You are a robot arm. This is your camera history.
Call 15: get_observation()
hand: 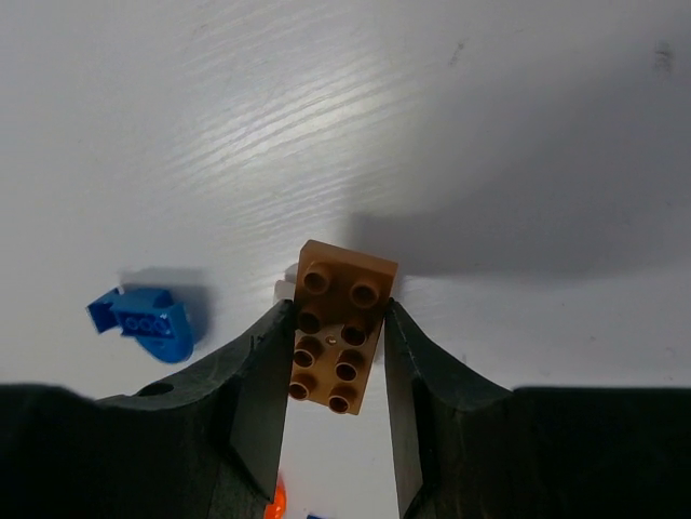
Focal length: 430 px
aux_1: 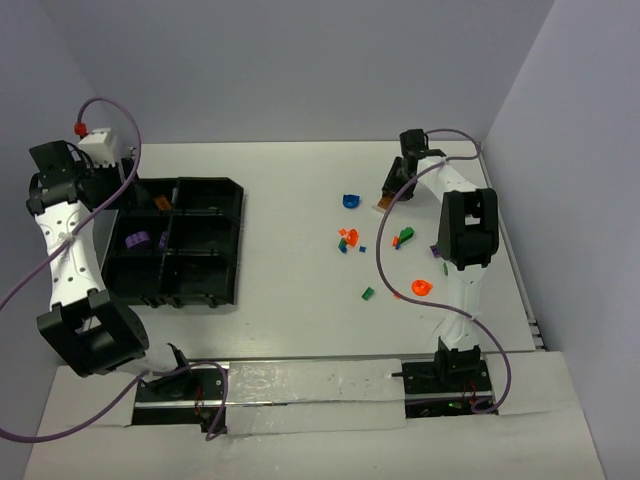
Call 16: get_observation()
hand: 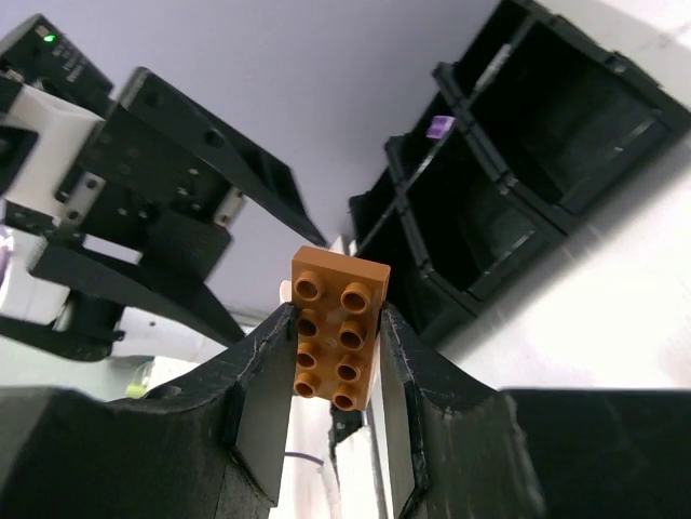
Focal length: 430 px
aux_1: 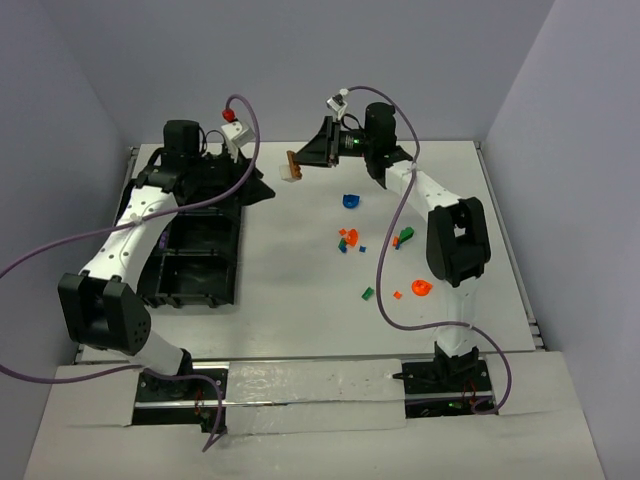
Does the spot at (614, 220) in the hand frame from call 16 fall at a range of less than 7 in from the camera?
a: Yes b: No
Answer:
b: No
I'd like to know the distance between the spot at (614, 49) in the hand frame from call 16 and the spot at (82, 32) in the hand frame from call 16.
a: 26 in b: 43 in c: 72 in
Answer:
a: 26 in
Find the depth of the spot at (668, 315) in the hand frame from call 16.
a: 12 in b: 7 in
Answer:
a: 12 in
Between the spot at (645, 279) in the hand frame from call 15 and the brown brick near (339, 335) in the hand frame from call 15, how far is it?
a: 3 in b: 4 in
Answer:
b: 4 in
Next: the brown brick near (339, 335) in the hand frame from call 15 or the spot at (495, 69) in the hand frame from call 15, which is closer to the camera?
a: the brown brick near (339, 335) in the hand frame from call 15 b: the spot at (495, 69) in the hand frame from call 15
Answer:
b: the spot at (495, 69) in the hand frame from call 15
